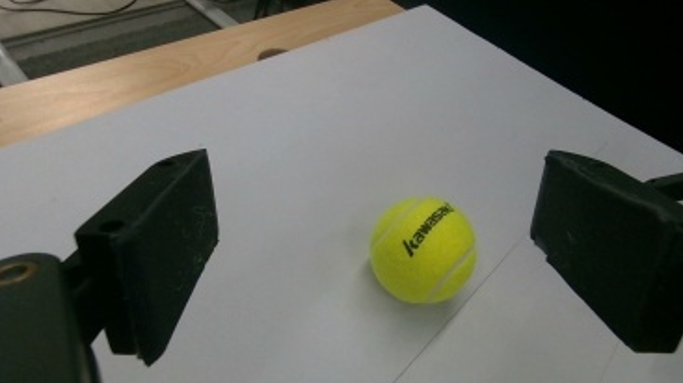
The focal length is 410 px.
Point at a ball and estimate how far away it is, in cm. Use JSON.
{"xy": [421, 251], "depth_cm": 22.2}
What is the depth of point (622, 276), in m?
0.076
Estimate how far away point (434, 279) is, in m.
0.225
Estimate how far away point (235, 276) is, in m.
0.257
